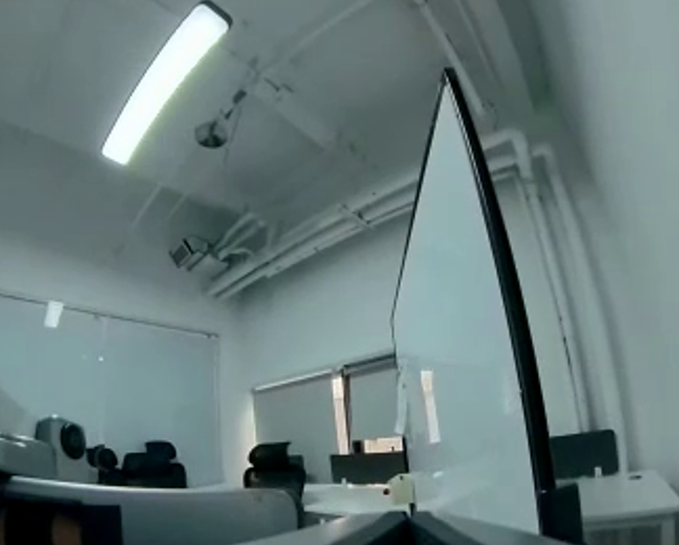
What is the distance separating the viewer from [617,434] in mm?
1083

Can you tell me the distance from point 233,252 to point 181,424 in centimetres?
164.5

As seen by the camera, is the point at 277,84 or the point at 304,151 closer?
the point at 277,84

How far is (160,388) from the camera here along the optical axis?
2.617 m

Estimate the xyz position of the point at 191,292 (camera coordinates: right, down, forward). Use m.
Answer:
(-1.522, 0.153, 3.255)

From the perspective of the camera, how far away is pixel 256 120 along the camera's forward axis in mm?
2422

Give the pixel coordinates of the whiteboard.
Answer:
[451, 359]

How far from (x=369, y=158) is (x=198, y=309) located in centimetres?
218.1

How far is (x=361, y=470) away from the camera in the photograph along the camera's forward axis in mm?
1930

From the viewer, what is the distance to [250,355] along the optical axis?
10.817ft

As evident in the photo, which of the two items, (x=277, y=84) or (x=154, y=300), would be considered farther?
(x=154, y=300)

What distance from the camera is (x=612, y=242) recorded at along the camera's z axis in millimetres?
1418

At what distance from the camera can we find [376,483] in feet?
6.025

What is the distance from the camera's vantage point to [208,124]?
5.687ft

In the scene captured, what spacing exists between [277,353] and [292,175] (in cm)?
163.2

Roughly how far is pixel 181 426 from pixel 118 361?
2.588 ft

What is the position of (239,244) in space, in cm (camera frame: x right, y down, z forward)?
(-93.3, -28.2, 307.6)

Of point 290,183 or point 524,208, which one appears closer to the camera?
point 524,208
